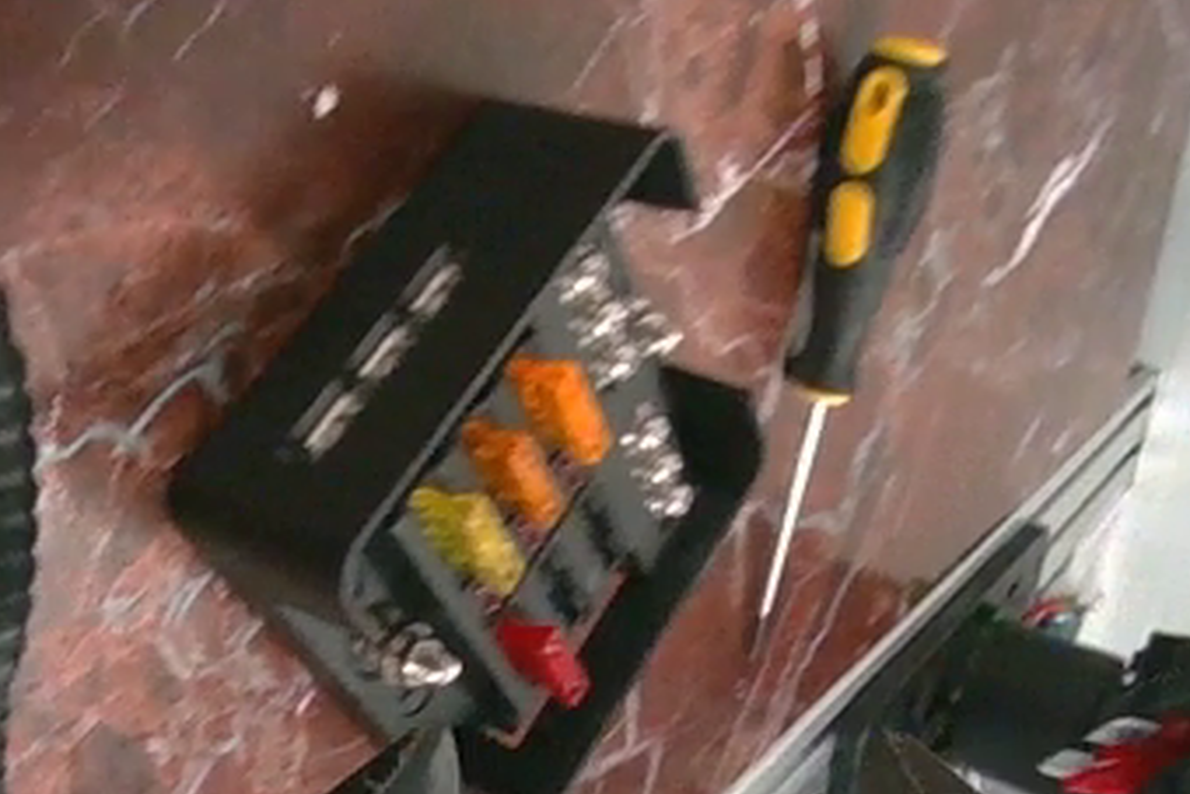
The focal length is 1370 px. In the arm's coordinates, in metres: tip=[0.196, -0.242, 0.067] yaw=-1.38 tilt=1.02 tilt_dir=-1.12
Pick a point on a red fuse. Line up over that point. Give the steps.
Red fuse: pixel (537, 648)
Going straight down, the gripper lands at: (265, 584)
Offset right in the picture ≈ 0.041 m
Offset up in the picture ≈ -0.036 m
Picture right, in the arm's axes = (cos(yaw), sin(yaw)) = (cos(-1.38), sin(-1.38)) = (0.190, -0.982)
Picture up, in the arm's axes = (-sin(yaw), cos(yaw)) = (0.982, 0.190)
Move = offset right * picture right + offset up * picture up = 0.041 * (0.190, -0.982) + (-0.036) * (0.982, 0.190) = (-0.028, -0.047) m
New position = tip + move = (0.196, -0.242) + (-0.028, -0.047) = (0.168, -0.289) m
Distance to move = sqrt((-0.028)^2 + (-0.047)^2) = 0.055 m
Already lined up (within 0.02 m)? 0.055 >= 0.02, so no
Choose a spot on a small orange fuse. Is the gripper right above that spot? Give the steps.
Small orange fuse: pixel (561, 403)
Going straight down, the gripper lands at: (265, 584)
Offset right in the picture ≈ 0.050 m
Offset up in the picture ≈ 0.004 m
Picture right, in the arm's axes = (cos(yaw), sin(yaw)) = (cos(-1.38), sin(-1.38)) = (0.190, -0.982)
Picture up, in the arm's axes = (-sin(yaw), cos(yaw)) = (0.982, 0.190)
Move = offset right * picture right + offset up * picture up = 0.050 * (0.190, -0.982) + 0.004 * (0.982, 0.190) = (0.013, -0.048) m
New position = tip + move = (0.196, -0.242) + (0.013, -0.048) = (0.209, -0.290) m
Distance to move = sqrt(0.013^2 + (-0.048)^2) = 0.050 m
Lined up (within 0.02 m)? 0.050 >= 0.02, so no
